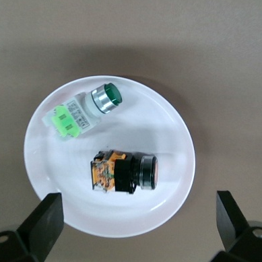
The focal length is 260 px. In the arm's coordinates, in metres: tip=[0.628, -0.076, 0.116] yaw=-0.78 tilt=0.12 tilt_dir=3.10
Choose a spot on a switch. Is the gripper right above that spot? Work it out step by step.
Switch: pixel (125, 172)
Going straight down, the gripper lands at: (155, 134)
Gap right in the picture ≈ -0.029 m
Gap up in the picture ≈ -0.033 m
Picture right, in the arm's axes = (cos(yaw), sin(yaw)) = (cos(-0.78), sin(-0.78)) = (0.711, -0.703)
Picture up, in the arm's axes = (-sin(yaw), cos(yaw)) = (0.703, 0.711)
Move = gap right × picture right + gap up × picture up = -0.029 × (0.711, -0.703) + (-0.033) × (0.703, 0.711) = (-0.044, -0.003) m
Target = tip + move = (0.628, -0.076) + (-0.044, -0.003) = (0.584, -0.079) m
Distance to move = √((-0.044)² + (-0.003)²) = 0.044 m
Lined up (within 0.02 m)? 0.044 ≥ 0.02, so no
